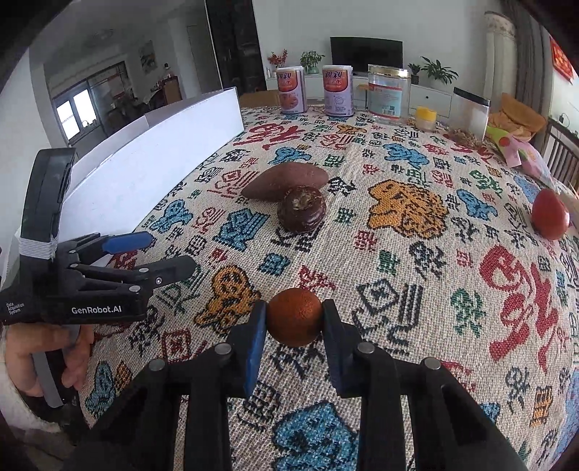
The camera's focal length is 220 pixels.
Before the grasp: does the dark round fruit at 301,212 fit within a 6 cm grip aperture? True or false?
True
Can you tell how far the small yellow-lidded pot is from the camera? No need to be exact.
34 cm
Could you check which is nearer to the camera, the dark round fruit at 301,212 or the small orange fruit at 294,317?
The small orange fruit
How far apart, point to point, are the small orange fruit at 294,317 and the brown sweet potato at 286,180? No need to be exact.
14 cm
Estimate the distance between the camera and the brown sweet potato. No need to be exact.
20 cm
